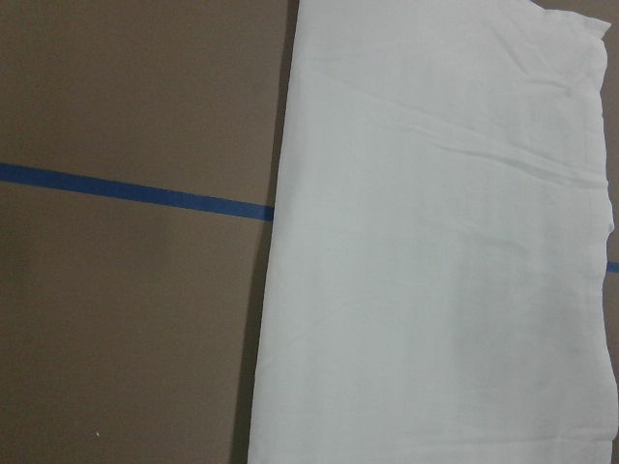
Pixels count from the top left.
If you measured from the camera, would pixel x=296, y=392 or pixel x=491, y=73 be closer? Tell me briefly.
Looks like pixel x=296, y=392.
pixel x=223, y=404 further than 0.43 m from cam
No.
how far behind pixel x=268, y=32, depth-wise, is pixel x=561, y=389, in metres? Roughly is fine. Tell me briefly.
About 0.07 m further away.
